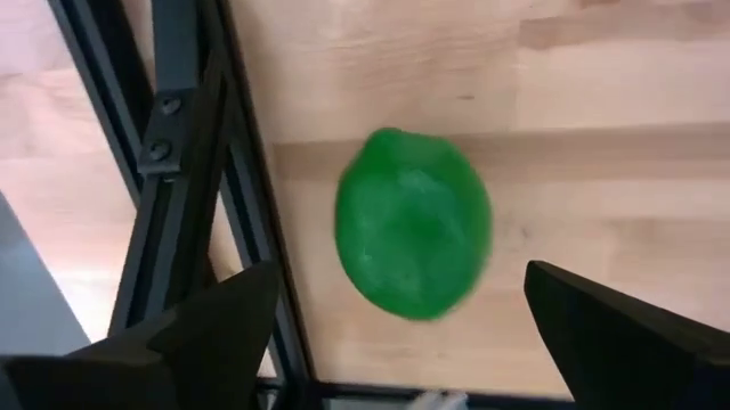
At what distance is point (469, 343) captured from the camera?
24.5 centimetres

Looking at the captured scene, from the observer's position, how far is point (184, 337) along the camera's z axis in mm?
61

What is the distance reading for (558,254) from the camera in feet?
0.661

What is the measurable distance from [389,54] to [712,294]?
8.43 inches

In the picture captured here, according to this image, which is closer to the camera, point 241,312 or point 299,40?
point 241,312

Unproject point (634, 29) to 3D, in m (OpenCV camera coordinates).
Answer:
(0.106, -0.072, 0.146)

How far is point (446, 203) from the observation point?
5.28 inches

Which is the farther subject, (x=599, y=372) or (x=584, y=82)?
(x=584, y=82)

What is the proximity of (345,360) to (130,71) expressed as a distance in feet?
0.738

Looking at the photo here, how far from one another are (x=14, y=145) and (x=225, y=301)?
233 mm

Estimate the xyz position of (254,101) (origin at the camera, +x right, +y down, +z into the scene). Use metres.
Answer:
(-0.057, -0.054, 0.186)

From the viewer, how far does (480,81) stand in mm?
164

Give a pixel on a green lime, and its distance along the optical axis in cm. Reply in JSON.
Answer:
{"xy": [413, 222], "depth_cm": 13.6}

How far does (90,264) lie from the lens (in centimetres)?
26.3

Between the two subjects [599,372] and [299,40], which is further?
[299,40]

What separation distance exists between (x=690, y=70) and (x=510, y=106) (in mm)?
70

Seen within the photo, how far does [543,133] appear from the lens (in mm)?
171

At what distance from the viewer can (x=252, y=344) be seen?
0.086 m
